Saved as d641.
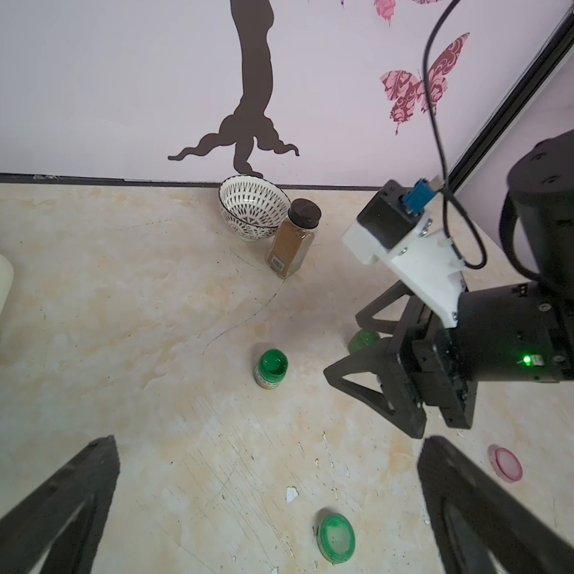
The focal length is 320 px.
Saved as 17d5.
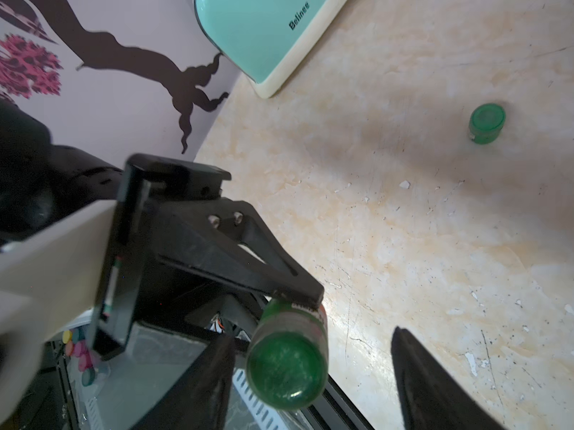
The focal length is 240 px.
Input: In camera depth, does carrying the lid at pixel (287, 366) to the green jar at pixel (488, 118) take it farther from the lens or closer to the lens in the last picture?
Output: Farther.
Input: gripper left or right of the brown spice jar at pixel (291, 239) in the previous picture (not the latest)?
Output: Left.
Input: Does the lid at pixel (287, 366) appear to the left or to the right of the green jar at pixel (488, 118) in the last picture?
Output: Left.
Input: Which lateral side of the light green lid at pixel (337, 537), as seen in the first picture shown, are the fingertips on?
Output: Left.
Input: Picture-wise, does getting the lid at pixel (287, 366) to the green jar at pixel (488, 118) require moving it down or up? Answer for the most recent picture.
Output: Up.
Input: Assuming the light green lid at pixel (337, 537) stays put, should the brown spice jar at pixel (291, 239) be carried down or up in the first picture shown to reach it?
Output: Down.
